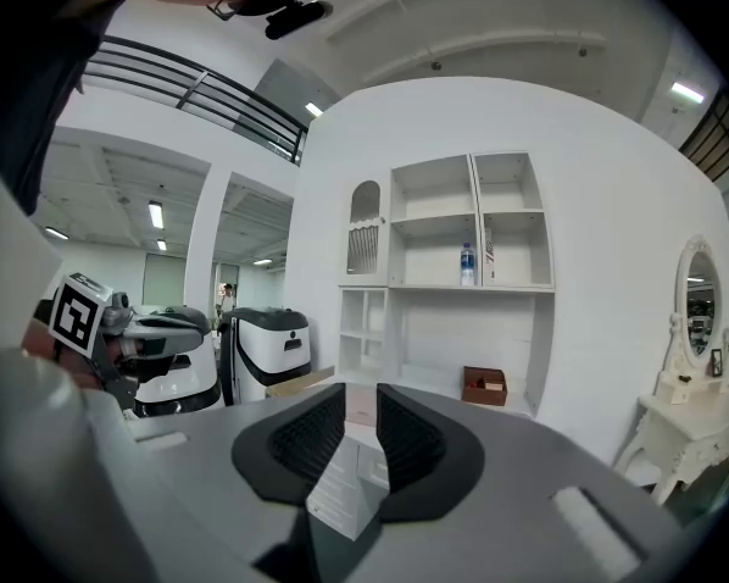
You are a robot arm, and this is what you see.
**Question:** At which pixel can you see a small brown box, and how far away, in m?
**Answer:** (487, 386), 0.7 metres

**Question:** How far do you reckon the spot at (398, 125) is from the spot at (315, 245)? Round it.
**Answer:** 1.3 metres.

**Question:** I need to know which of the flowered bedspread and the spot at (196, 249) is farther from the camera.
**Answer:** No flowered bedspread in view.

